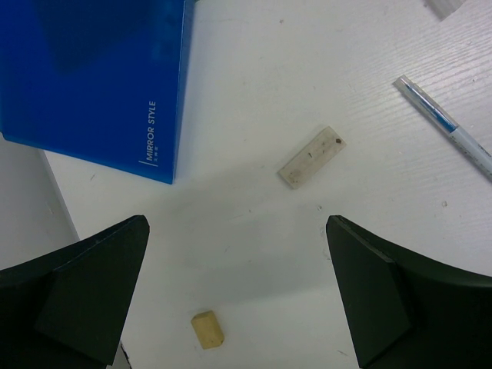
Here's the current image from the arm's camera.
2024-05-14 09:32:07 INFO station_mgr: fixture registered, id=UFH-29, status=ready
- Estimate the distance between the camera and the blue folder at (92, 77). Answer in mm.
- roughly 284 mm
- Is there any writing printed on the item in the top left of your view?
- Yes, there is.
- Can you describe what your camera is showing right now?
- I see a pale tabletop with a large blue box or folder, a pen and a few small block-like pieces, with two dark gripper fingers at the bottom of the view.
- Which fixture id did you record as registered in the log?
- The registered fixture id is UFH-29.
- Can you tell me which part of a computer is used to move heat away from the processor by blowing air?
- The cooling fan.
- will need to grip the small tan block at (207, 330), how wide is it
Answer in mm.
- roughly 26 mm
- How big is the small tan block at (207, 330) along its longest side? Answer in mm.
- roughly 36 mm
